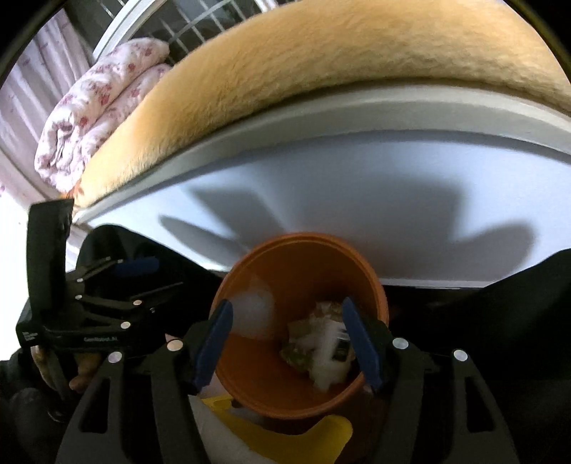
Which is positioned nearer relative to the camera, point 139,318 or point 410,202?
point 139,318

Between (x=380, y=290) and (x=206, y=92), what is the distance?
245mm

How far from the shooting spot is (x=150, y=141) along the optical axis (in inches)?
5.58

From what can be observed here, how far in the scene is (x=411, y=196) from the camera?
0.18m

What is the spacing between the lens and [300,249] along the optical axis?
320mm

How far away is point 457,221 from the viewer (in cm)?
18.5

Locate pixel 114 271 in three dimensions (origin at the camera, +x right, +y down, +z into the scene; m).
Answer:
(-0.190, 0.026, 0.184)

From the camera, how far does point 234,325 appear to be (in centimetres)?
35.0

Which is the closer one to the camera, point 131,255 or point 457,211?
point 457,211

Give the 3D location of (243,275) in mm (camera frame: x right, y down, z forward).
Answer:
(-70, 44, 337)

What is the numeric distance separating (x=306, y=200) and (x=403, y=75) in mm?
167

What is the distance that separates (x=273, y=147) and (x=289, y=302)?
13.42 inches

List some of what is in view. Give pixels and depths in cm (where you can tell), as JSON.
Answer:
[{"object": "orange bin", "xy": [271, 378], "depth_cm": 33.3}, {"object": "tan plush blanket", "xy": [321, 61], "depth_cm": 7.6}, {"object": "barcode label", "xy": [327, 353], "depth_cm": 35.7}, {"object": "rolled floral quilt", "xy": [96, 111]}]

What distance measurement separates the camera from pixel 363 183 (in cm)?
18.3

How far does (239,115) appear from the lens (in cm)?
12.0

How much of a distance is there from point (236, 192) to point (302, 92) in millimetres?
162

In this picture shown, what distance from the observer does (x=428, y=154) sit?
12.8 cm

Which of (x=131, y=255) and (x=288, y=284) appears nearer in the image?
(x=131, y=255)
